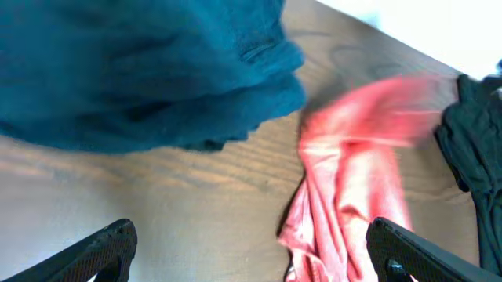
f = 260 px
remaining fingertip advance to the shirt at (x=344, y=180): 24.7 cm
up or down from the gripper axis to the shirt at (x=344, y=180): down
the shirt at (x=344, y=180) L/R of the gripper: right
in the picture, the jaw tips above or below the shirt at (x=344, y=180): below
